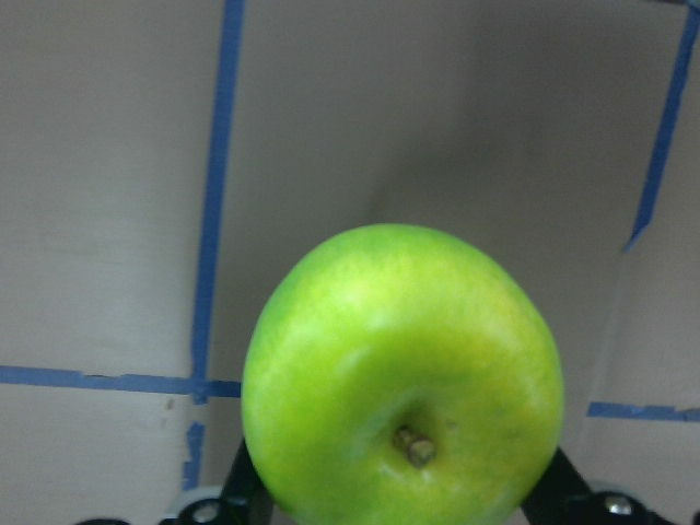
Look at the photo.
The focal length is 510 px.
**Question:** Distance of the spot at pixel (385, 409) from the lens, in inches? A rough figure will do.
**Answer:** Roughly 5 inches from the viewpoint.

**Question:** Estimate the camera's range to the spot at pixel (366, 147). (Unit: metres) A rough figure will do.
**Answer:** About 0.27 metres.

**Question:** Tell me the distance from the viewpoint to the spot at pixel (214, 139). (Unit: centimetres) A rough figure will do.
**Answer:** It's roughly 26 centimetres from the lens.

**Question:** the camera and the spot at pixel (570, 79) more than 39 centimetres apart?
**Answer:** No.

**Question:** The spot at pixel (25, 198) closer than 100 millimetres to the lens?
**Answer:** No.

